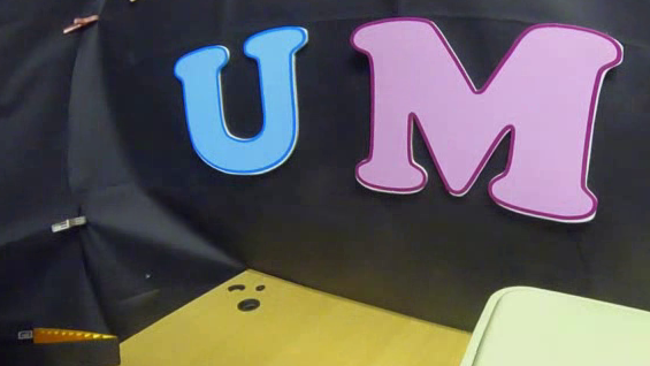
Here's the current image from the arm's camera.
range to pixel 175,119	79.1 cm
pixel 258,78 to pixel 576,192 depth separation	23.3 cm
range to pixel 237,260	92.9 cm
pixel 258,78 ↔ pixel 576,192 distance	54.1 cm
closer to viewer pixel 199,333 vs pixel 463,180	pixel 463,180
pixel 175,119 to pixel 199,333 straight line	54.1 cm
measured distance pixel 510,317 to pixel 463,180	27.5 cm
